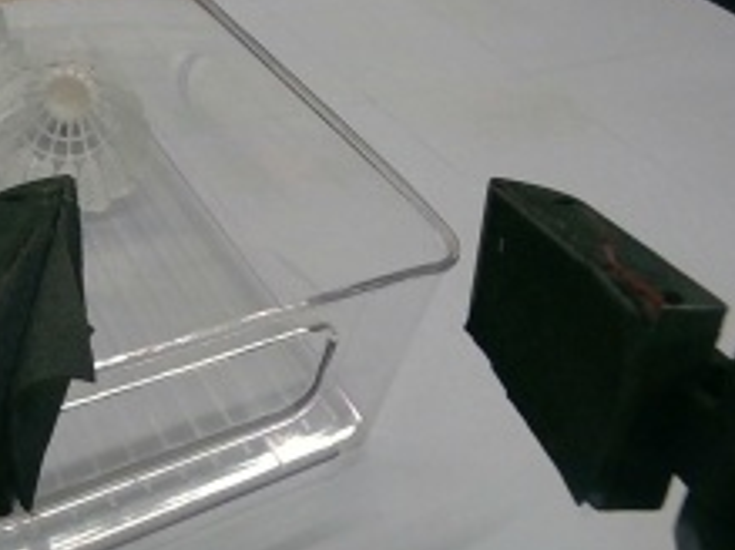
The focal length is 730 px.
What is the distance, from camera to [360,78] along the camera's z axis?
1.332ft

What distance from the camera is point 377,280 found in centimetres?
16.2

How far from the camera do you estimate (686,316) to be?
0.268 feet

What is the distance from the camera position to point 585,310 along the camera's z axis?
9.0cm

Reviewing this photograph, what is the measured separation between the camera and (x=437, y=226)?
0.604 feet

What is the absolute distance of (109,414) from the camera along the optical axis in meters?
0.20

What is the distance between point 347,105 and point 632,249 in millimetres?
303

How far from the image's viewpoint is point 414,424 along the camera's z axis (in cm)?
23.6

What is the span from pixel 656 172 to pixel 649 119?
0.06 m

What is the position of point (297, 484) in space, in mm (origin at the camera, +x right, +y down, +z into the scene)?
(-21, 60, 207)

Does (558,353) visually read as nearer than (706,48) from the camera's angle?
Yes

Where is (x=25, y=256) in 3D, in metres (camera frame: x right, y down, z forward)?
(-0.040, -0.002, 0.080)

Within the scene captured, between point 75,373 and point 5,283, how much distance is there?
0.069 ft

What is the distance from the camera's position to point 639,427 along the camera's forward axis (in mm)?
86

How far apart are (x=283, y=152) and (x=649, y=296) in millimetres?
168

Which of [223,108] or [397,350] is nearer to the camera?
[397,350]

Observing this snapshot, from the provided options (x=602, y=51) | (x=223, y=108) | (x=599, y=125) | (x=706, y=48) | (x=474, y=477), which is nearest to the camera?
(x=474, y=477)

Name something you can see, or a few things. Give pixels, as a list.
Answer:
- clear box (179,243)
